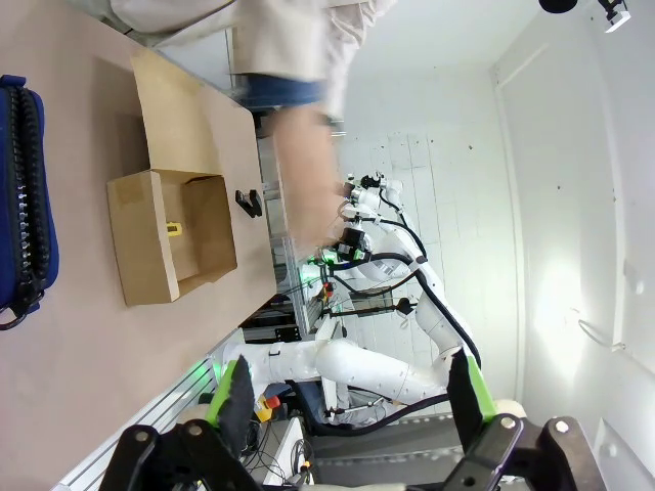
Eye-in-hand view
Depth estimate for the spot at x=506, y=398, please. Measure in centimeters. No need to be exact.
Seen from the camera, the spot at x=506, y=398 lies at a depth of 357 centimeters.
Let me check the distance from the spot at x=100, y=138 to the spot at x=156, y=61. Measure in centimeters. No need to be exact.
The segment joining the spot at x=100, y=138 and the spot at x=156, y=61 has a length of 15 centimeters.
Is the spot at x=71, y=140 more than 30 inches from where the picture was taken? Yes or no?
no
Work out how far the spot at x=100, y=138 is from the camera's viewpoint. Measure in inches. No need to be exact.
In camera coordinates, the spot at x=100, y=138 has a depth of 18 inches.
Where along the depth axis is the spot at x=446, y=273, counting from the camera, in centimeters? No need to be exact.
The spot at x=446, y=273 appears at a camera distance of 342 centimeters.
